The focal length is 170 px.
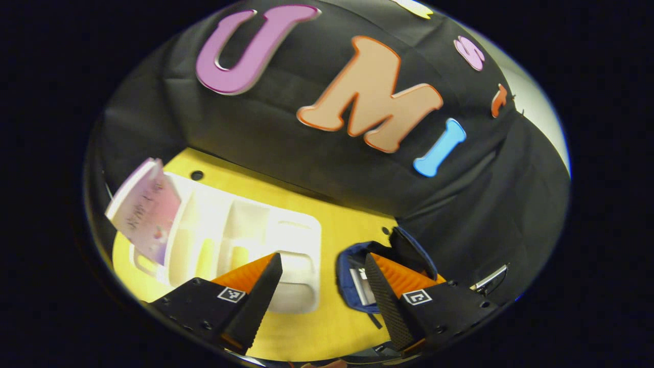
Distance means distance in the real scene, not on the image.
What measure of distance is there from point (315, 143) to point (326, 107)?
121mm

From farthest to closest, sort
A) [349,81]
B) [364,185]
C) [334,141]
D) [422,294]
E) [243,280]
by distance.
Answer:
[364,185] → [334,141] → [349,81] → [243,280] → [422,294]

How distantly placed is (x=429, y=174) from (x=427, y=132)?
19.7cm

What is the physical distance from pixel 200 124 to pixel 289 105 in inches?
10.63

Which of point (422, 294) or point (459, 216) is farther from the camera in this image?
point (459, 216)

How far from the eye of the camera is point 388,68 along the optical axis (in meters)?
0.24

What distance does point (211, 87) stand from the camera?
0.786 feet

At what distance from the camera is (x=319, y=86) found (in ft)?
0.92

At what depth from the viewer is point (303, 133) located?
38.4 cm

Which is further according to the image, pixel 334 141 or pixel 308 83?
pixel 334 141

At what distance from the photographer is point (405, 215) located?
2.381 ft

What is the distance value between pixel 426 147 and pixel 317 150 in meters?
0.34

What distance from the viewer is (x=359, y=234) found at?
25.87 inches

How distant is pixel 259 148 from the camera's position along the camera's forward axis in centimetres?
41.8

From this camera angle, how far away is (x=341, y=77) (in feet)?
0.86

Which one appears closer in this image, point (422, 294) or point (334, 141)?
point (422, 294)

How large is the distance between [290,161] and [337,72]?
0.989 ft

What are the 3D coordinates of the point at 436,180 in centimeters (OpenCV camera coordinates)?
(42.1, -2.8, 53.0)

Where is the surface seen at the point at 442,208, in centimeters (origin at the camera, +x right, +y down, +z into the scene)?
(54.6, 11.6, 62.5)

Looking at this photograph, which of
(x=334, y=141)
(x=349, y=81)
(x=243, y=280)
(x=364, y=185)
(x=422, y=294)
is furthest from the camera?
(x=364, y=185)

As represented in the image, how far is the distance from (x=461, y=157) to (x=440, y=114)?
0.718 feet

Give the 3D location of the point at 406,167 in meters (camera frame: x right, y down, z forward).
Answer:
(0.266, -0.073, 0.498)

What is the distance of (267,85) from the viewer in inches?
10.49
